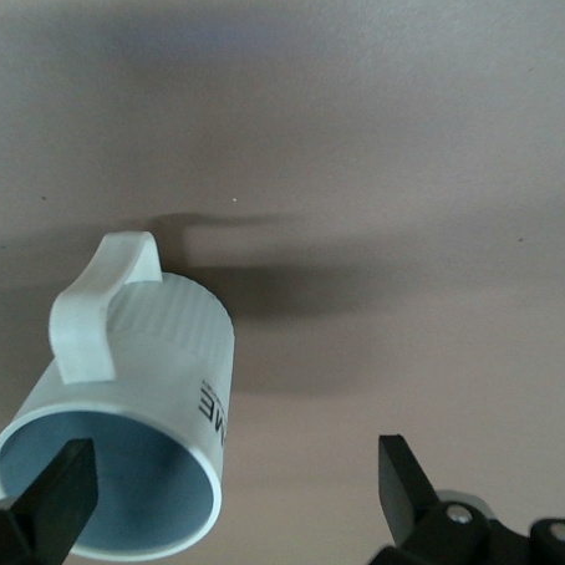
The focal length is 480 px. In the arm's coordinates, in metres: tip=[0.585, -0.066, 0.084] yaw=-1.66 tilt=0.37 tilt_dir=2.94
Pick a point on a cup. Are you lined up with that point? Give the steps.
Cup: at (136, 381)
Going straight down, the gripper lands at: (254, 300)
Gap right in the image ≈ -0.037 m
Gap up in the image ≈ 0.016 m, after correcting for the viewing angle (in raw pixels, the point is below the landing spot)
Image right, in the arm's axes = (cos(yaw), sin(yaw)) = (cos(-1.66), sin(-1.66)) = (-0.089, -0.996)
Image up, in the arm's axes = (-sin(yaw), cos(yaw)) = (0.996, -0.089)
Move = gap right × image right + gap up × image up = -0.037 × (-0.089, -0.996) + 0.016 × (0.996, -0.089) = (0.019, 0.035) m
New position = tip + move = (0.585, -0.066) + (0.019, 0.035) = (0.604, -0.031) m
Length of the move = √(0.019² + 0.035²) = 0.040 m
Lined up (within 0.02 m)? 0.040 ≥ 0.02, so no
